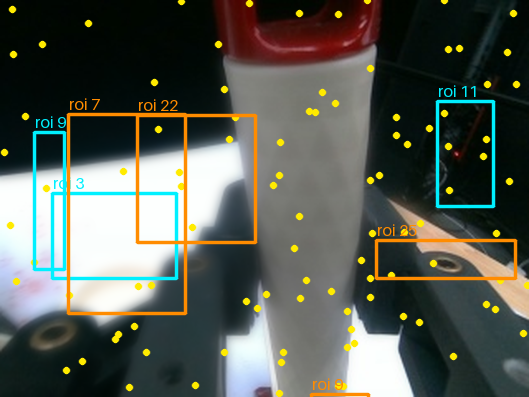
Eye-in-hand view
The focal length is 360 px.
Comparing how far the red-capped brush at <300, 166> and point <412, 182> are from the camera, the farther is point <412, 182>.
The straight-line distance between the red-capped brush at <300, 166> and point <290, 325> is 43 mm.
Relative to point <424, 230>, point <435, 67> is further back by 934 mm.
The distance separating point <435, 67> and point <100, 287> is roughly 1474 mm.
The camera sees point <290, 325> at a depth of 88 mm.
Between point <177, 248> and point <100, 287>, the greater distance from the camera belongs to point <177, 248>.
